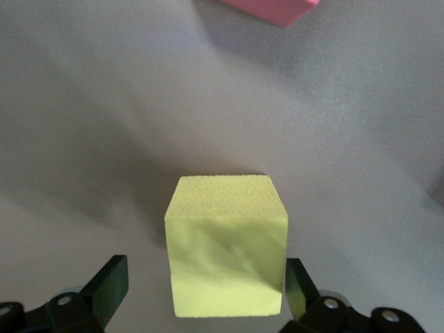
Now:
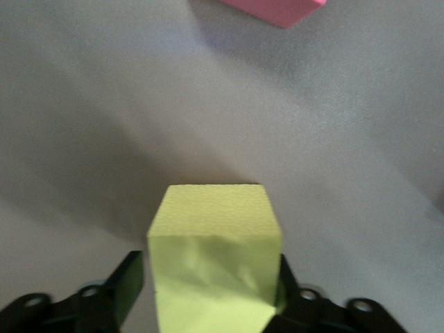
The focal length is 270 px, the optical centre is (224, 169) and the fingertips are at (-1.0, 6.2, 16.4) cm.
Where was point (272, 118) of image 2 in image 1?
[272, 112]
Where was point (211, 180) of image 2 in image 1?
[218, 171]
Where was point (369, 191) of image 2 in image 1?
[366, 181]
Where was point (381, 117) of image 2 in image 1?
[377, 111]
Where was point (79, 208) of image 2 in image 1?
[83, 201]
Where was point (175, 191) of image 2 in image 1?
[186, 182]
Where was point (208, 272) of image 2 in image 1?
[219, 254]
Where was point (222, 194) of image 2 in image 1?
[231, 184]
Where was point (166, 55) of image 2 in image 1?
[172, 54]
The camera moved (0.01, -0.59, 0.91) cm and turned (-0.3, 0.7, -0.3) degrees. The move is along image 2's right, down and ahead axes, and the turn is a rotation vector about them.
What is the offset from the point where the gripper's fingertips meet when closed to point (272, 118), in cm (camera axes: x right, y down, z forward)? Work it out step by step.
In image 1: (272, 112)
Lens distortion: small
With the camera's turn undone = (272, 112) rotated by (0.3, -0.7, 0.3) degrees = (269, 111)
Disparity in y = 111 - 118 = -7 px, too small to triangulate
Depth ≈ 15.9 cm
Right of the camera = (x - centre x) × depth / focal length = (272 - 224) × 15.9 / 270 = 2.8 cm
Down from the camera = (y - centre y) × depth / focal length = (118 - 169) × 15.9 / 270 = -3.0 cm
Offset = (right, down, depth) - fingertips = (2.8, -3.0, 15.9) - (-1.0, 6.2, 16.4) = (3.8, -9.2, -0.5) cm
Between the fingers? no
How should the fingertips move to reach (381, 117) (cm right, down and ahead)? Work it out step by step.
In image 1: (377, 111)
Lens distortion: small
With the camera's turn undone = (377, 111) rotated by (0.3, -0.7, 0.3) degrees = (373, 111)
Disparity in x = 373 - 381 = -8 px, too small to triangulate
Depth ≈ 16.0 cm
Right of the camera ≈ 9.5 cm
Down from the camera ≈ -3.1 cm
Offset = (right, down, depth) - fingertips = (9.5, -3.1, 16.0) - (-1.0, 6.2, 16.4) = (10.5, -9.3, -0.4) cm
Between the fingers? no
